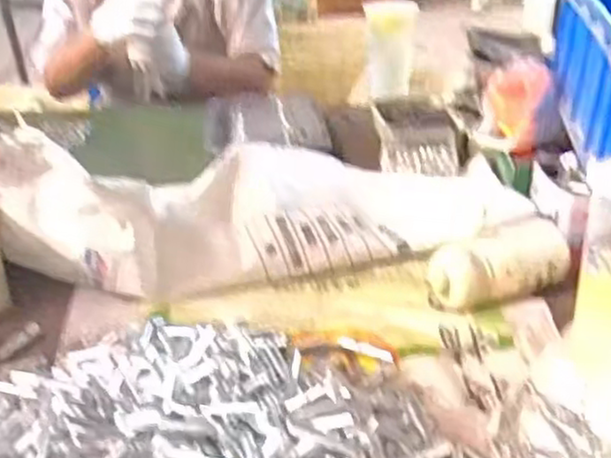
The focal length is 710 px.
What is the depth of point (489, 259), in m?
0.696
